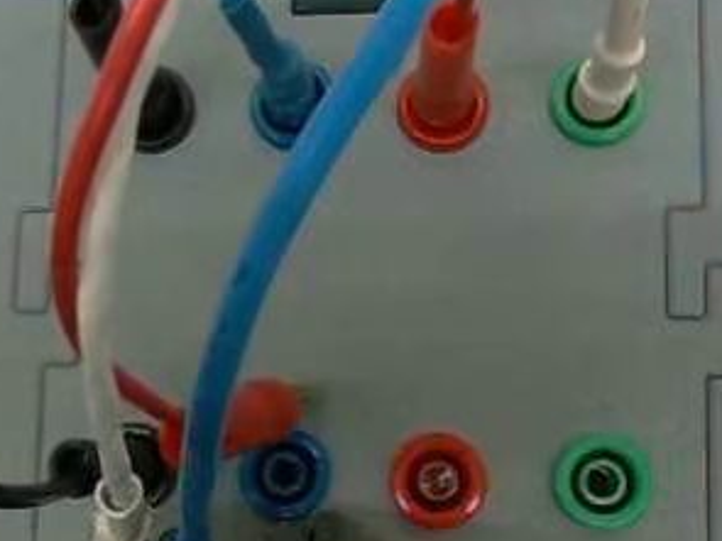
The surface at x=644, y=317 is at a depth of 157 mm.
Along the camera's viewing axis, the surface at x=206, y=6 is 171 mm out.
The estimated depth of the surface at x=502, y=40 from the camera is 167 mm.
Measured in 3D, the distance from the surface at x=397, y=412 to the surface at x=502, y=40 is 60 mm.
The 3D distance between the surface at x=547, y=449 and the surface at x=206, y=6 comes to 88 mm.
